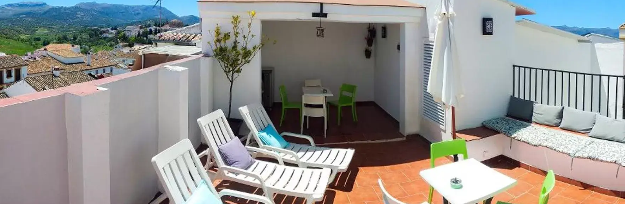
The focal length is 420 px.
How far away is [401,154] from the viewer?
7.18 metres

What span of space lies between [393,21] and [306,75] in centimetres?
453

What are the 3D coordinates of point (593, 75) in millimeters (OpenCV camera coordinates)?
(4605, -445, 6867)

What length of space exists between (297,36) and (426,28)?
185 inches

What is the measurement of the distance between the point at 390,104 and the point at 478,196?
674 centimetres

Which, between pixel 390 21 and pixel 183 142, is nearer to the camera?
pixel 183 142

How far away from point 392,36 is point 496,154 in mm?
4082

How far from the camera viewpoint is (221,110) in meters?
5.91

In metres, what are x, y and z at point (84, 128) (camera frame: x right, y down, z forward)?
(-1.69, 0.20, 3.18)

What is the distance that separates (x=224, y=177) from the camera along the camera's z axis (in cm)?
499

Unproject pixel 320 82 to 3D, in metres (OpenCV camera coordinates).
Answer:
(0.21, -0.53, 11.19)

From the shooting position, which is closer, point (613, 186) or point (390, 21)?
point (613, 186)

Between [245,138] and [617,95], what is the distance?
24.7 feet

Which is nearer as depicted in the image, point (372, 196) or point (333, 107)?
point (372, 196)

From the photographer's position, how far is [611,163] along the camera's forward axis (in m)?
5.29

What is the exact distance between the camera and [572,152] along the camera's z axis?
5723 mm

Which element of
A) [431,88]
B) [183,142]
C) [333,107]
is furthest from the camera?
[333,107]

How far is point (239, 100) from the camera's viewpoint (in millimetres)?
7887

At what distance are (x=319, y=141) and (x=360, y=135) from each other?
38.8 inches

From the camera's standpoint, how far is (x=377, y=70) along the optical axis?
458 inches

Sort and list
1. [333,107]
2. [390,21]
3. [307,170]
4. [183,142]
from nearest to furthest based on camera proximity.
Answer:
1. [183,142]
2. [307,170]
3. [390,21]
4. [333,107]

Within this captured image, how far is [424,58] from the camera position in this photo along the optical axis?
7857 millimetres

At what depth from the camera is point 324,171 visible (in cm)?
520
